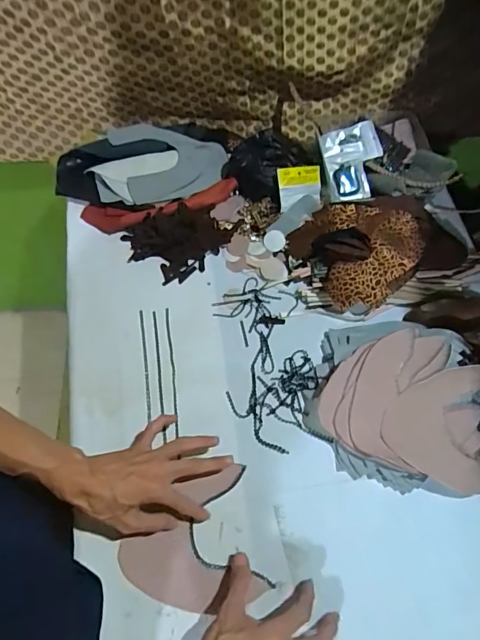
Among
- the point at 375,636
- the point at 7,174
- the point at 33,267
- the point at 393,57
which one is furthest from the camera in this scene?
the point at 33,267

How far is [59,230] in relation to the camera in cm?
120.1

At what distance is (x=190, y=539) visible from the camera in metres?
0.560

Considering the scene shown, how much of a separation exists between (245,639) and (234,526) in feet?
0.429

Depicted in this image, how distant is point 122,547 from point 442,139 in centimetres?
97.6

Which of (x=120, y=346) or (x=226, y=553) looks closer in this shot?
(x=226, y=553)

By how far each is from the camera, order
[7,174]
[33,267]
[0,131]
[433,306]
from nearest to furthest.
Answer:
1. [433,306]
2. [0,131]
3. [7,174]
4. [33,267]

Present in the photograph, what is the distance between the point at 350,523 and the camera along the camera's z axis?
575 millimetres

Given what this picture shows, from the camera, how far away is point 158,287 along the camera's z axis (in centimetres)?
71.0

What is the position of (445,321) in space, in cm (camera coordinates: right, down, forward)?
(31.6, 0.2, 67.1)

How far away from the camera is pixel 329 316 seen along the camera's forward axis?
0.699 meters

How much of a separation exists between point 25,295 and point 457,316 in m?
1.237

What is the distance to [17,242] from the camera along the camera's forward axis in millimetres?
1218

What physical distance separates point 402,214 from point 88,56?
56.5cm

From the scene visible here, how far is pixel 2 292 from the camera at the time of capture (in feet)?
4.468

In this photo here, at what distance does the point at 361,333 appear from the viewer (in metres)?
0.665

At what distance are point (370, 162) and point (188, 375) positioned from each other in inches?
19.08

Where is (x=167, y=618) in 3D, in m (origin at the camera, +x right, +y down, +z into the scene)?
(-0.084, 0.347, 0.527)

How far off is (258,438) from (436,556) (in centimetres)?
26.6

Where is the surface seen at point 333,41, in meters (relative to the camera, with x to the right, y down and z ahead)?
(0.152, -0.454, 0.702)

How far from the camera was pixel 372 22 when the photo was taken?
0.678m

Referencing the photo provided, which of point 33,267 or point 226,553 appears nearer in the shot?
point 226,553
